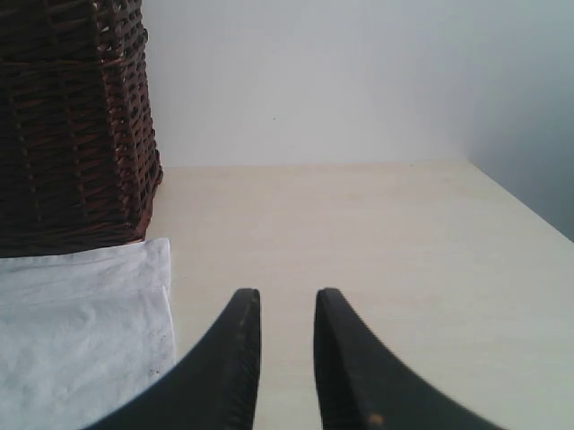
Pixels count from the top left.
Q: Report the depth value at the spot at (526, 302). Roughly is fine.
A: Looks like 17 inches.
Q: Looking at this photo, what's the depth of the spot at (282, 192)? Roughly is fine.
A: Close to 25 inches.
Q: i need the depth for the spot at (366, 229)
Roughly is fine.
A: 22 inches or so.
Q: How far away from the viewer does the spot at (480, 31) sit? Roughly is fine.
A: Roughly 26 inches.
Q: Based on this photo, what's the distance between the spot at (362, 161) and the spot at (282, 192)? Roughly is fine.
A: Close to 7 inches.
